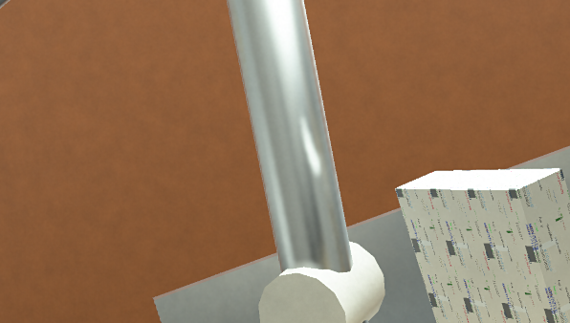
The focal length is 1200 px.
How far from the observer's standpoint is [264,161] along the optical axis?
127.8cm

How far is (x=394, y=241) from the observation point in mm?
1829

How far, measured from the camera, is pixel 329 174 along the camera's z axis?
1.28 meters

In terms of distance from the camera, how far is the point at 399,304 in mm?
1838

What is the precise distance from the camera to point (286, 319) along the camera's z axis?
1.29 m

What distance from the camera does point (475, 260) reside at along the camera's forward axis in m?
1.15

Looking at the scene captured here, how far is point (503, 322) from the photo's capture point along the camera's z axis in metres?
1.14

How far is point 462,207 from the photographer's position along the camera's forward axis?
1.14 metres
